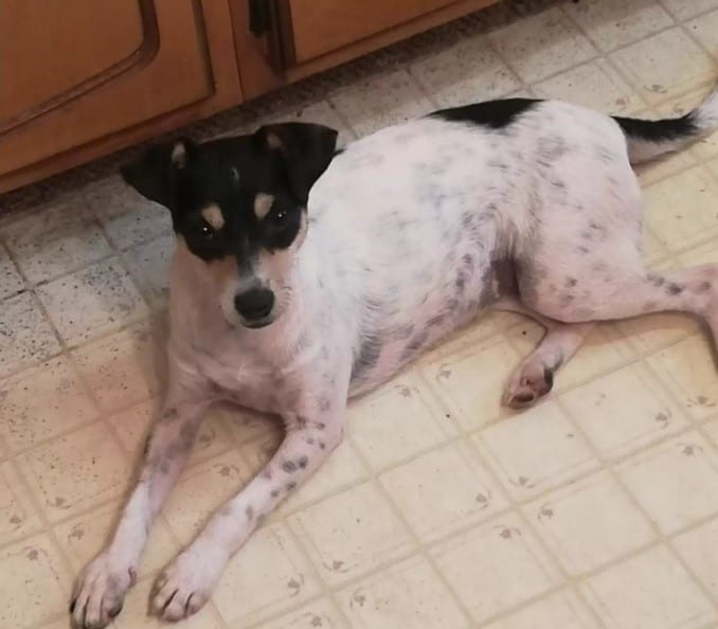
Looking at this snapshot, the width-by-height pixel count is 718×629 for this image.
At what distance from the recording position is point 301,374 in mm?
2059

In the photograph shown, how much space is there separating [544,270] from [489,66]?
66 centimetres

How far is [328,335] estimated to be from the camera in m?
2.07

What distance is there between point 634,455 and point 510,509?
218 millimetres

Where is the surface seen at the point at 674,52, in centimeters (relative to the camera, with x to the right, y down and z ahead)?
(61, -51, 271)

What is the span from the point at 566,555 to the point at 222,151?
78 centimetres

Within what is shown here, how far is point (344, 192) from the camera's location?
2156 millimetres

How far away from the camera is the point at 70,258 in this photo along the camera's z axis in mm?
2467

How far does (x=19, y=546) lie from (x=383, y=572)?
21.8 inches

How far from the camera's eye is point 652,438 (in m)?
2.17

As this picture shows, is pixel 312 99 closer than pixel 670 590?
No

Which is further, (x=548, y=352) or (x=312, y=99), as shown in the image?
(x=312, y=99)

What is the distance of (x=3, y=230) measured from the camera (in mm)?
2525

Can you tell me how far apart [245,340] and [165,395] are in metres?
0.29

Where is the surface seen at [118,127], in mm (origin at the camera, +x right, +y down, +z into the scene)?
(-414, -321, 2391)

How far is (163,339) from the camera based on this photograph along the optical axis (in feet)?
7.67

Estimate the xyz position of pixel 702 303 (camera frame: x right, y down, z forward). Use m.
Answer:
(0.56, -0.02, 2.27)

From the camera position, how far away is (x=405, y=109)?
8.71 feet

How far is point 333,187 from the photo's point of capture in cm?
216

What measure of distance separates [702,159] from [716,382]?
1.62 feet
